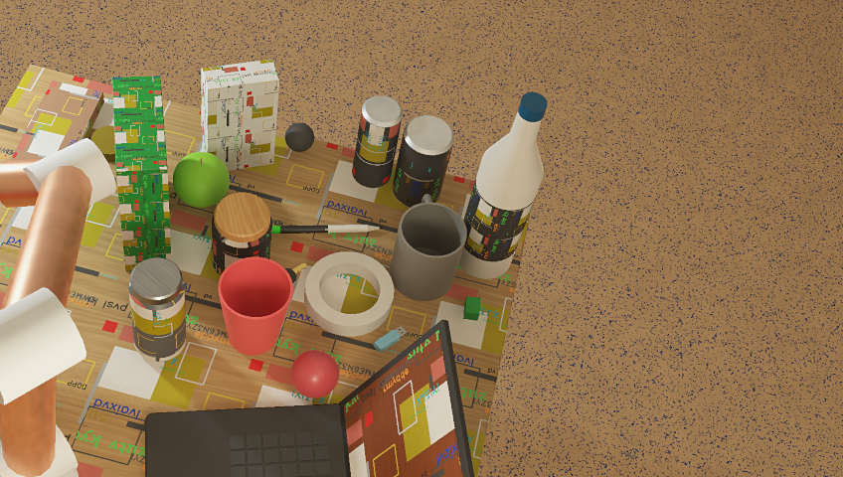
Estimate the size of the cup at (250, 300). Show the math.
Physical size ~ 11.5 cm
Endpoints: (235, 348), (265, 259)
Size in pixels = sqrt((265 - 235)**2 + (348 - 259)**2) = 94 px
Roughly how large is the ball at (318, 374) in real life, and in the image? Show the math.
Physical size ~ 5.5 cm
Endpoints: (290, 374), (338, 374)
Size in pixels = 338 - 290 = 48 px
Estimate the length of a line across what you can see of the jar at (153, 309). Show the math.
Physical size ~ 5.7 cm
Endpoints: (132, 310), (184, 308)
Size in pixels = sqrt((184 - 132)**2 + (310 - 308)**2) = 52 px
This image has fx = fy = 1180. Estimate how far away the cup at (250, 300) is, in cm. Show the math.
Depth = focal length * physical size / size in pixels = 1180 * 11.5 / 94 = 144.4 cm
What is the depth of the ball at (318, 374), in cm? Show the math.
Depth = focal length * physical size / size in pixels = 1180 * 5.5 / 48 = 135.2 cm
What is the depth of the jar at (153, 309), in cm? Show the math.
Depth = focal length * physical size / size in pixels = 1180 * 5.7 / 52 = 129.3 cm
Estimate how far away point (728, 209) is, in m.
2.887
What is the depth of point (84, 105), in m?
1.578
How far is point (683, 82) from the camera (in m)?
3.121
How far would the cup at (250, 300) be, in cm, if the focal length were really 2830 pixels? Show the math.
Depth = focal length * physical size / size in pixels = 2830 * 11.5 / 94 = 346.2 cm
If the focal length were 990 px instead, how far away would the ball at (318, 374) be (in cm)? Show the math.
Depth = focal length * physical size / size in pixels = 990 * 5.5 / 48 = 113.4 cm
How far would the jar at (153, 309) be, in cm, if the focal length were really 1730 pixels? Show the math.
Depth = focal length * physical size / size in pixels = 1730 * 5.7 / 52 = 189.6 cm
